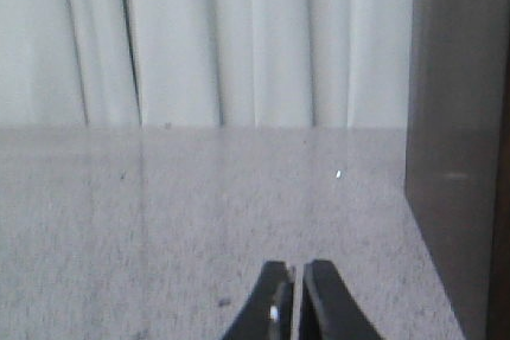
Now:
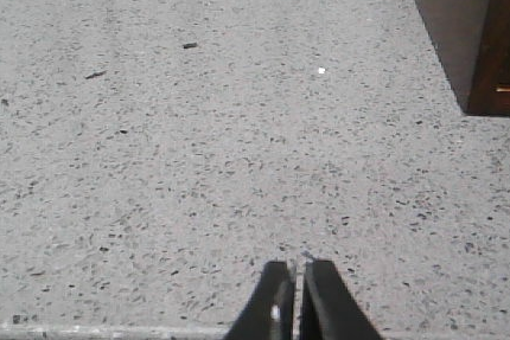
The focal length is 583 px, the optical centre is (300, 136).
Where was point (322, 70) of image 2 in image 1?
hidden
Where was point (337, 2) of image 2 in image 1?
[357, 253]
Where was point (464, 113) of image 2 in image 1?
out of view
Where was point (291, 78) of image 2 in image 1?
hidden
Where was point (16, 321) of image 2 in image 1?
out of view
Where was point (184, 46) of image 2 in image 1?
[219, 304]
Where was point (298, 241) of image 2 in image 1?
out of view
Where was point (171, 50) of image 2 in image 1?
[207, 308]
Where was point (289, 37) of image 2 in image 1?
hidden
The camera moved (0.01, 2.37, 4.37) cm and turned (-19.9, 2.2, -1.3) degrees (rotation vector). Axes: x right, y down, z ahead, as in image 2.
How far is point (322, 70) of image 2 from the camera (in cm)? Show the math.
In image 1: hidden, so can't triangulate
Estimated depth ≈ 30.1 cm
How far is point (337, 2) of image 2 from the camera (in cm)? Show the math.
In image 1: (357, 253)
Lens distortion: small
With the camera's turn undone = (357, 253) rotated by (19.9, -2.2, 1.3) degrees = (334, 49)
Disparity in y = 49 - 2 = 47 px
Pixels from centre = 49 - 136 = -87 px
Depth = (focal length * move down - pixels from centre * move ahead) / disparity = (583 * 2.37 - (-87) * 4.37) / 47 = (1381.71 - (-380.19)) / 47 = 1761.9 / 47 = 37.5 cm
